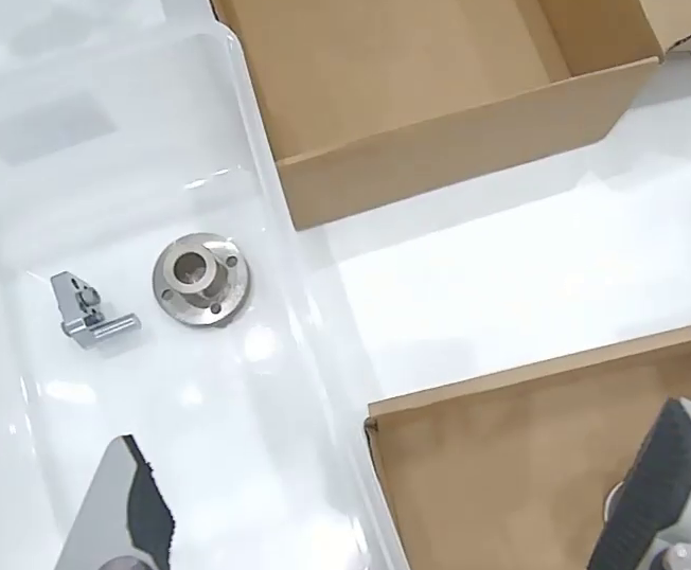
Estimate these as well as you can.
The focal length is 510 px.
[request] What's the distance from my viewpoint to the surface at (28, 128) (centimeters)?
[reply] 28.7 centimeters.
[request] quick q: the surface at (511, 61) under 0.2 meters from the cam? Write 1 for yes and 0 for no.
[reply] 0
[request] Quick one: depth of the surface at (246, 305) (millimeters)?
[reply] Maybe 319 millimeters.
